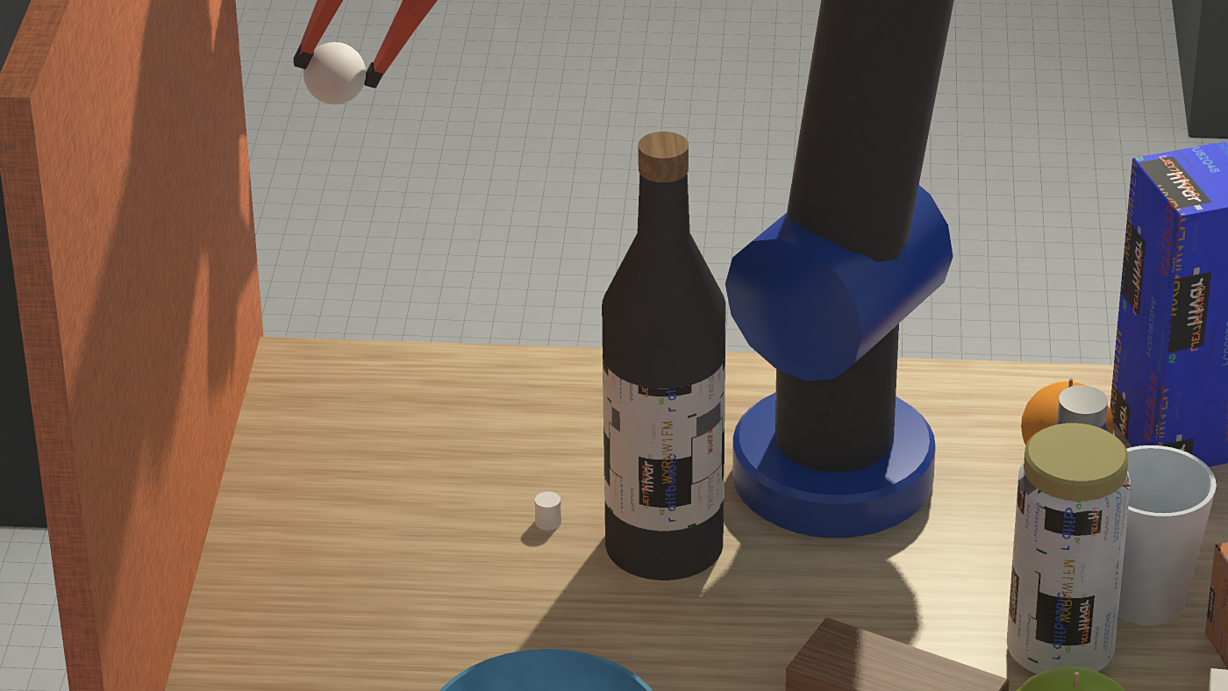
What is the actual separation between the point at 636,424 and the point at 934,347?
1.449 meters

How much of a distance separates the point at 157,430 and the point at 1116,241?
6.014ft

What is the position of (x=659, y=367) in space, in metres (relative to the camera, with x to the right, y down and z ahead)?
(0.027, 0.014, 2.095)

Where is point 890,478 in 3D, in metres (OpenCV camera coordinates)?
(0.178, 0.085, 2.217)

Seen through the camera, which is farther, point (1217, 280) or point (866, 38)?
point (1217, 280)

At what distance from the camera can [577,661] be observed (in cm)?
208.0

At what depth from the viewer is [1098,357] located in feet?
11.555

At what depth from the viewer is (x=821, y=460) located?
221.9cm

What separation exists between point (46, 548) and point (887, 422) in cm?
128.9

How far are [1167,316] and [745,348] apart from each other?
4.449ft

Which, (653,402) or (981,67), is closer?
(653,402)

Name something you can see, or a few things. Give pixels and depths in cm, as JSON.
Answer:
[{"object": "cap", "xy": [547, 510], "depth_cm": 222.4}, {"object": "bottle", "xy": [663, 384], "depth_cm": 210.2}]

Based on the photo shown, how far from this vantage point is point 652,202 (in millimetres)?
2056

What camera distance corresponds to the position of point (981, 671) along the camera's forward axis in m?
2.056

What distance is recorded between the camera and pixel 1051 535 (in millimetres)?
2040

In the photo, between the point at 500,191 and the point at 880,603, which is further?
the point at 500,191

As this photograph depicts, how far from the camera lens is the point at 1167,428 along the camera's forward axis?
224.9cm

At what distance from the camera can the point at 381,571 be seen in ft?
7.220
